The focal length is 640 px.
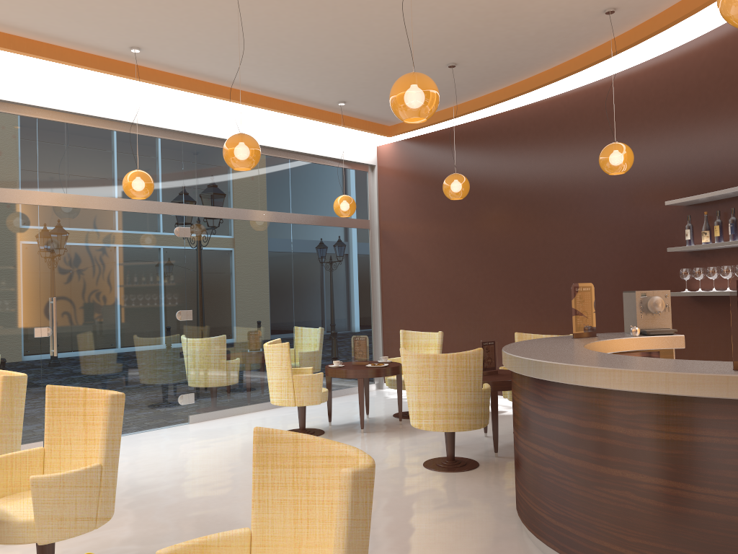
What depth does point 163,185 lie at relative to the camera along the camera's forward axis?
7.53m

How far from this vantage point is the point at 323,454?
2.16 meters

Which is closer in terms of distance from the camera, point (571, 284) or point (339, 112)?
point (571, 284)

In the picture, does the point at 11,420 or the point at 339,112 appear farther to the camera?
the point at 339,112

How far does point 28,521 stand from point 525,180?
21.7ft

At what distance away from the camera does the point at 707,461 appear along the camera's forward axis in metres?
2.73

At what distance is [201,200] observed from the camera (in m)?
7.89

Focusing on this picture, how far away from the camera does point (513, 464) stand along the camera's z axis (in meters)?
5.44

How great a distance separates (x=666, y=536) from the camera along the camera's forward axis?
2.84 metres

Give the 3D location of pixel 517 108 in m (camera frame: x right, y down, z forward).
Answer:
(1.90, -2.14, 8.14)

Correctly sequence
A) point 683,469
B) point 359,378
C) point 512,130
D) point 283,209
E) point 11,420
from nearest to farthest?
point 683,469, point 11,420, point 359,378, point 512,130, point 283,209

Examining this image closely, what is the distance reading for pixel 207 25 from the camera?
19.3 ft

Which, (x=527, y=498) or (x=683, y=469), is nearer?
(x=683, y=469)

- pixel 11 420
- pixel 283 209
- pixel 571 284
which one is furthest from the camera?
pixel 283 209

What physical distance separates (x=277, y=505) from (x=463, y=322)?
22.4ft

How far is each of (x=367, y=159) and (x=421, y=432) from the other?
184 inches

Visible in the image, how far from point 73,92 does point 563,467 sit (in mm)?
6124

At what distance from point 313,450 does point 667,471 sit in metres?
1.67

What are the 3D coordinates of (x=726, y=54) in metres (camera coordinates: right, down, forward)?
(3.19, -1.98, 5.70)

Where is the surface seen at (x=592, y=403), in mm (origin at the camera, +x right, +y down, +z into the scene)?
(1094, 618, 3124)

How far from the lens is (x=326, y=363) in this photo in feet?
30.3

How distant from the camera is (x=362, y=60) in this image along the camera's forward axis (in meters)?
6.90

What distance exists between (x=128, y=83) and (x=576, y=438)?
6047 millimetres
